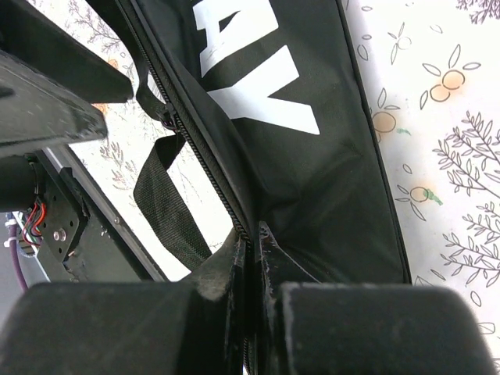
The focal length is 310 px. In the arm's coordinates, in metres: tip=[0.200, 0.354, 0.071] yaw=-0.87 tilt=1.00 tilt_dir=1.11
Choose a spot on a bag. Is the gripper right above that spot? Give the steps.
Bag: pixel (258, 80)
Going straight down, the gripper lands at: (296, 221)
Gap right in the picture ≈ 0.004 m
Gap up in the picture ≈ 0.074 m
Picture right, in the arm's axes = (cos(yaw), sin(yaw)) = (cos(-0.87), sin(-0.87)) = (0.645, -0.764)
Picture up, in the arm's axes = (-sin(yaw), cos(yaw)) = (0.764, 0.645)
Move = gap right · picture right + gap up · picture up = 0.004 · (0.645, -0.764) + 0.074 · (0.764, 0.645) = (0.059, 0.045) m
New position = tip + move = (0.200, 0.354) + (0.059, 0.045) = (0.259, 0.399) m
Length of the move = √(0.059² + 0.045²) = 0.074 m
Lined up (within 0.02 m)? 0.074 ≥ 0.02, so no
